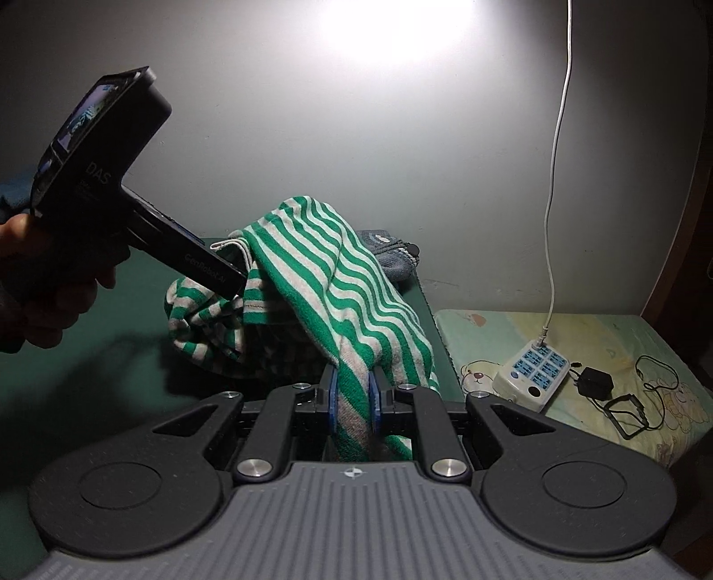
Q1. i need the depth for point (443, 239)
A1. Its depth is about 60.7cm.

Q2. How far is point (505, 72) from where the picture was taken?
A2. The camera is 44.6cm from point (505, 72).

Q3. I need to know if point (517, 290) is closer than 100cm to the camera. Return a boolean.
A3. True

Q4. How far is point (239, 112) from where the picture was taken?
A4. About 45.9cm.

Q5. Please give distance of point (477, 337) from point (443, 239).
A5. About 19.7cm, straight-line.

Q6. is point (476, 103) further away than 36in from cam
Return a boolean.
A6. False

